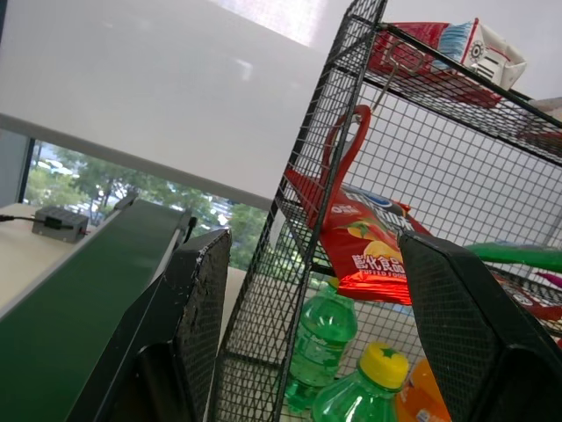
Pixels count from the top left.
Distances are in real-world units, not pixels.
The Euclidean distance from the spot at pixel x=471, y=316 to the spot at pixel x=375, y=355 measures 17.6 centimeters.
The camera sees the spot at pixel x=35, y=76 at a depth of 68.4 centimeters.
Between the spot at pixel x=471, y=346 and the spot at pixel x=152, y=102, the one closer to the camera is the spot at pixel x=471, y=346.
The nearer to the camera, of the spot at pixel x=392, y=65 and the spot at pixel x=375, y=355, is the spot at pixel x=375, y=355.
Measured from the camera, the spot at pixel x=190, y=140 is 75.8 centimeters away.
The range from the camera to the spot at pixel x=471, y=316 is 6.6 centimeters.
